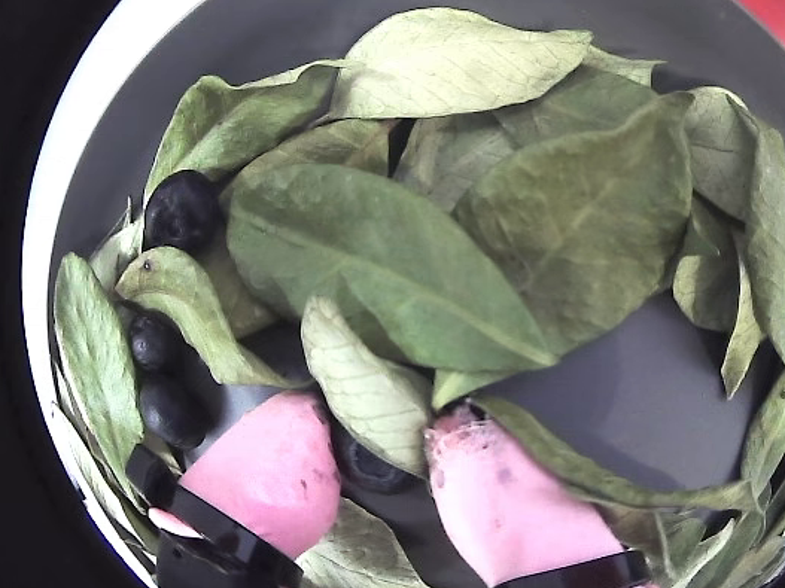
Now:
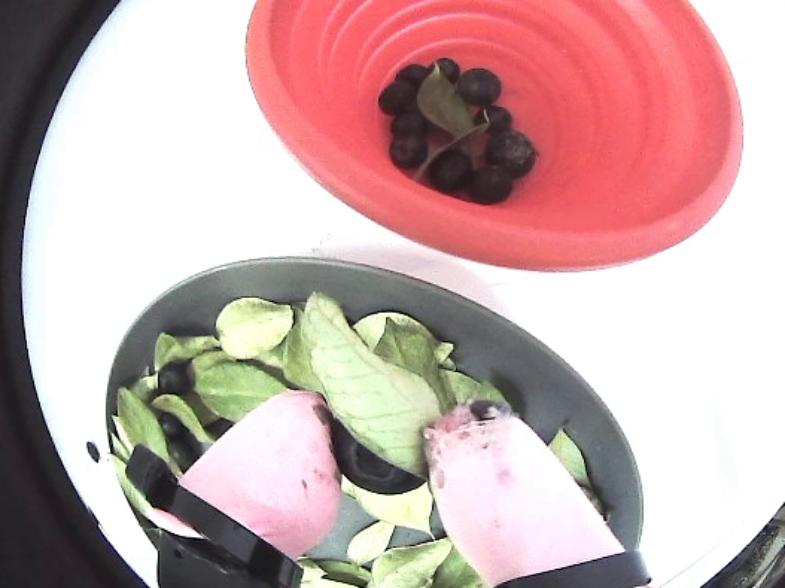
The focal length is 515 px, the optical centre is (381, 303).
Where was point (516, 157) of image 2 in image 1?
out of view
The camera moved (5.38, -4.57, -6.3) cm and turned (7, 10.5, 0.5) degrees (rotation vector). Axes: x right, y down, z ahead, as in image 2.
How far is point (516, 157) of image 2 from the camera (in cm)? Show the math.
Match in image 1: out of view, so can't triangulate
Depth ≈ 18.9 cm
